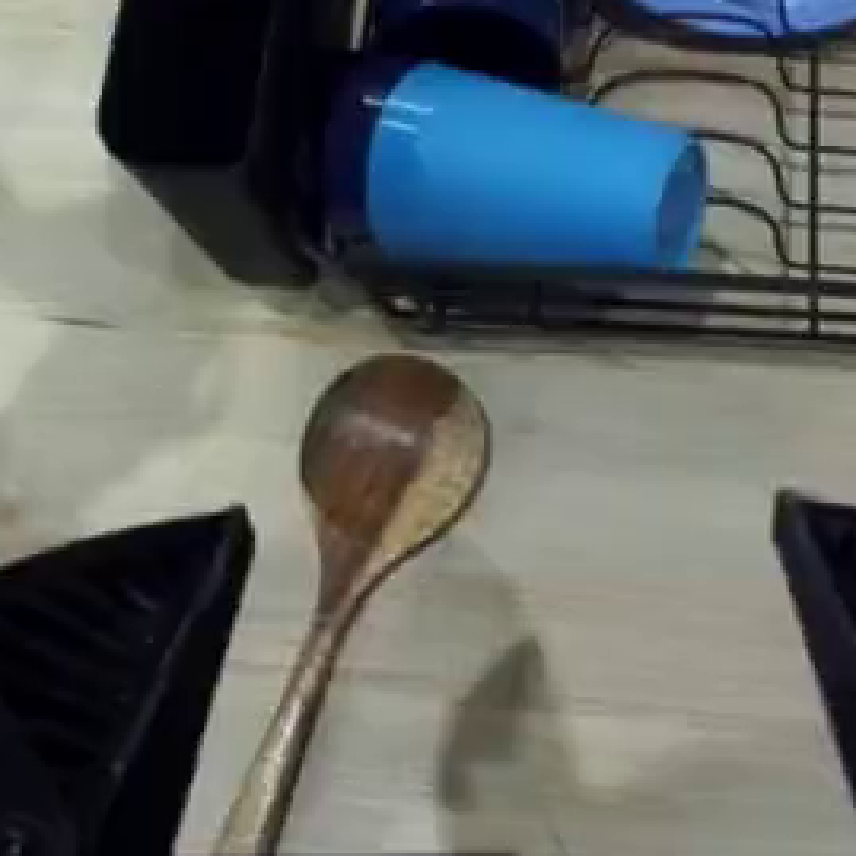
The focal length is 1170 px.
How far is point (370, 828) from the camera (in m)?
0.421
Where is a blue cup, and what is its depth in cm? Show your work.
Position in the image: (488, 173)
Opposite edges: (325, 159), (703, 176)
Size in pixels = √((703 - 325)² + (176 - 159)²) = 378 px
True size ≈ 13.0 cm
Depth = focal length · true size / size in pixels = 1170 · 13.0 / 378 = 40.2 cm
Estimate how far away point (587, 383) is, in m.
0.466
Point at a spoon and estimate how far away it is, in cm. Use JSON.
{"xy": [396, 450], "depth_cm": 44.5}
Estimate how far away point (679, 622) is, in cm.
43.5
